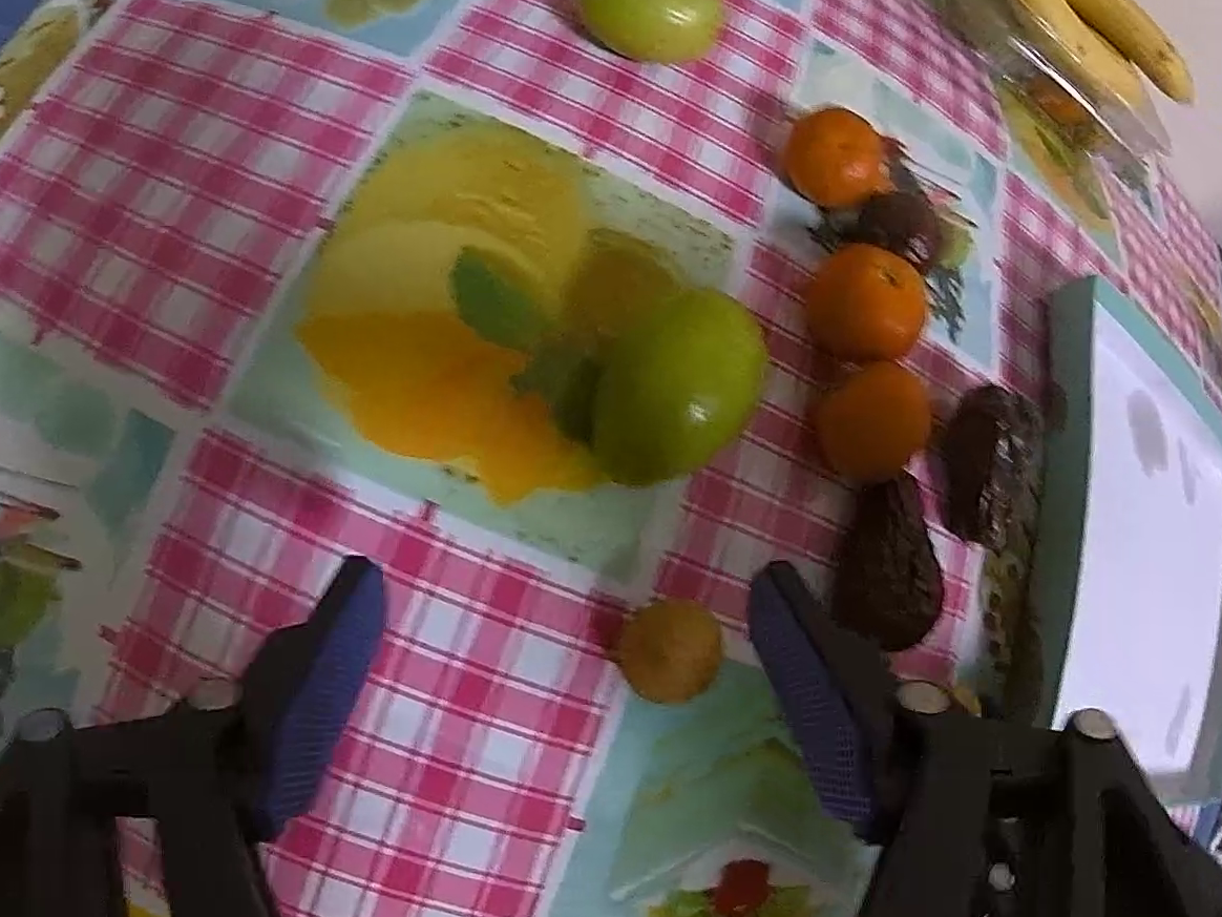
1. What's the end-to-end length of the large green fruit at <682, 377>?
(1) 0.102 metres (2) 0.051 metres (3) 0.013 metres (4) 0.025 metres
(2)
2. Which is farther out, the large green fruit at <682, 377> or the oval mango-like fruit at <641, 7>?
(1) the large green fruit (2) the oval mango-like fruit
(2)
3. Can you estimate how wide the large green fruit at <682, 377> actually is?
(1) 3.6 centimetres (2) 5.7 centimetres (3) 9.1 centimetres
(1)
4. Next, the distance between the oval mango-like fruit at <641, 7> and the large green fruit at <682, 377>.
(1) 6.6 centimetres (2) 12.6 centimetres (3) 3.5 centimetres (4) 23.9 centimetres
(2)
